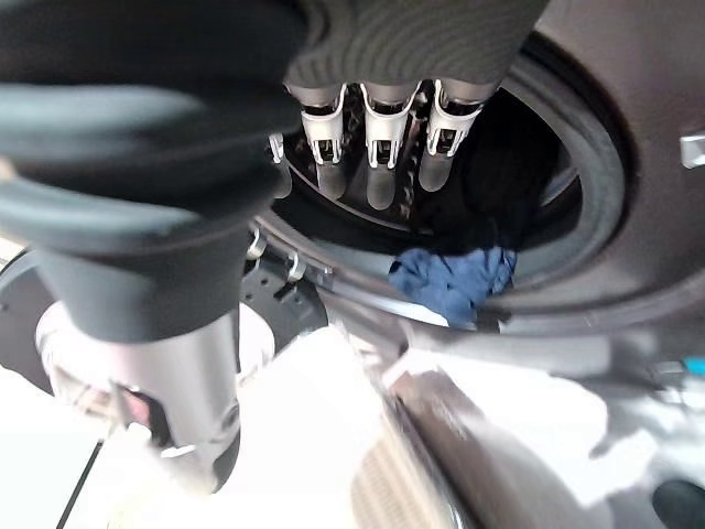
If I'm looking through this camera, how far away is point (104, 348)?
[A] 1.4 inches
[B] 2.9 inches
B
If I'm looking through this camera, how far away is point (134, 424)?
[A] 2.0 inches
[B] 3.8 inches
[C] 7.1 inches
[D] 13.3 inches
B
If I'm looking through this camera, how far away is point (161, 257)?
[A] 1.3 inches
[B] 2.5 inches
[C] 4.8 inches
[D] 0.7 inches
B
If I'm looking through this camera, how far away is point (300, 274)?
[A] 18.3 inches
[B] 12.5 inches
A
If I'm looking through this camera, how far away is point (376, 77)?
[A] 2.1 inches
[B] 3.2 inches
B
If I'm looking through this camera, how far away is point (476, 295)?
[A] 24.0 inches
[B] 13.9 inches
B
